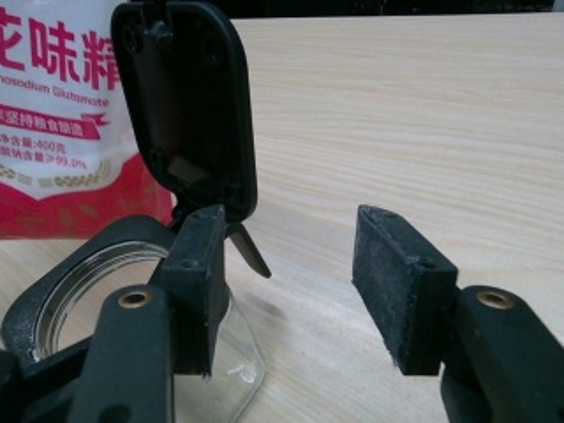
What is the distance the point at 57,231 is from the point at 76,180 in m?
0.035

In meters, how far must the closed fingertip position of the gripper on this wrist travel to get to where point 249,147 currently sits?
0.030

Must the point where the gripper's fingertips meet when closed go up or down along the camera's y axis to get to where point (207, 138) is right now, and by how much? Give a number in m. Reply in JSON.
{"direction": "up", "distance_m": 0.032}

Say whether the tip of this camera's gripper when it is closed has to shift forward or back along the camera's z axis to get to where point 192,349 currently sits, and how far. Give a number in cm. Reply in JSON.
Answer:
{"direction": "back", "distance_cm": 3.8}

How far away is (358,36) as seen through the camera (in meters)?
0.472

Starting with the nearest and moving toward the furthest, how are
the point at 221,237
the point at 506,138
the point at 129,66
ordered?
the point at 221,237 < the point at 129,66 < the point at 506,138

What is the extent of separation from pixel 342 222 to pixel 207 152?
5.51 inches

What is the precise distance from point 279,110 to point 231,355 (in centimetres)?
25.3

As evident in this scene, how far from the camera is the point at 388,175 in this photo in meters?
0.279

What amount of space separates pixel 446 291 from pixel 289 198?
0.695ft

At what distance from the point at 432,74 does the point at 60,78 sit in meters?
0.319

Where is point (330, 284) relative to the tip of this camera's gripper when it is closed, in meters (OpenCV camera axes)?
(0.026, 0.036, 0.110)

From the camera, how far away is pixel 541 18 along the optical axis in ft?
1.320

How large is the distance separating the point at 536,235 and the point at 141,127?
0.214 m

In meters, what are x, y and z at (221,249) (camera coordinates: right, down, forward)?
(-0.015, 0.009, 0.091)

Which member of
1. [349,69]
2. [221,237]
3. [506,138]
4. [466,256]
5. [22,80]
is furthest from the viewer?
[349,69]

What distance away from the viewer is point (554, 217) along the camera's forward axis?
0.226 metres

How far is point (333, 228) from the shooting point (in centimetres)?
25.3

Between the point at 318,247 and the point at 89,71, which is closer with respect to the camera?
the point at 89,71

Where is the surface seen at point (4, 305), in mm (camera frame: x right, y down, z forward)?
(-201, 68, 263)

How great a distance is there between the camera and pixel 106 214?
207 mm

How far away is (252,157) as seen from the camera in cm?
12.3

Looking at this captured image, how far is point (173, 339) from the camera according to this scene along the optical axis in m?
0.070

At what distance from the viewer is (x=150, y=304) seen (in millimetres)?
67

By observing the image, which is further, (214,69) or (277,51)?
(277,51)

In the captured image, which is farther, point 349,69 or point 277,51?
point 277,51

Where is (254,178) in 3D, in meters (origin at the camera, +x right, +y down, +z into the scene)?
(-0.009, -0.011, 0.128)
